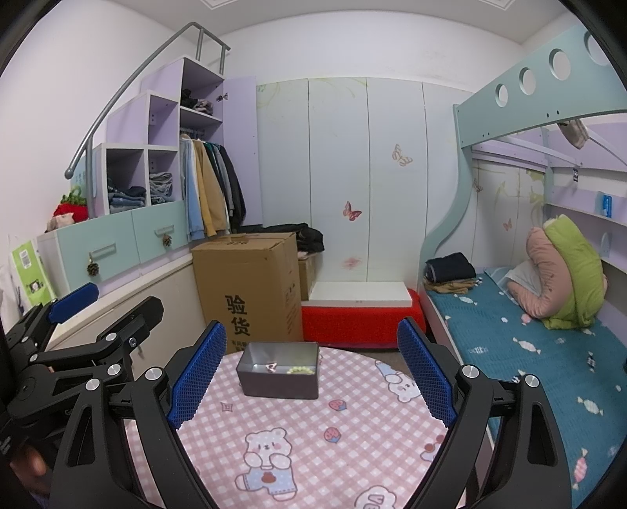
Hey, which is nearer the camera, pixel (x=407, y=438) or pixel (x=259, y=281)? Pixel (x=407, y=438).
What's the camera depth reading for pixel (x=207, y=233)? Roughly 1.202 metres.
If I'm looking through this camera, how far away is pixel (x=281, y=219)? Roughly 1.707 metres.
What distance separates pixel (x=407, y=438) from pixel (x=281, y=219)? Roughly 1.577 metres.
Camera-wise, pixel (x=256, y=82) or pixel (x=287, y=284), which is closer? Pixel (x=287, y=284).
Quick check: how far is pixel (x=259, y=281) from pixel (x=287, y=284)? Roughly 0.159 metres.
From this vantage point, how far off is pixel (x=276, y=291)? Roughly 1.051 metres.
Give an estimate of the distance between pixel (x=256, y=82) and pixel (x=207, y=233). Roughly 1.157 metres.
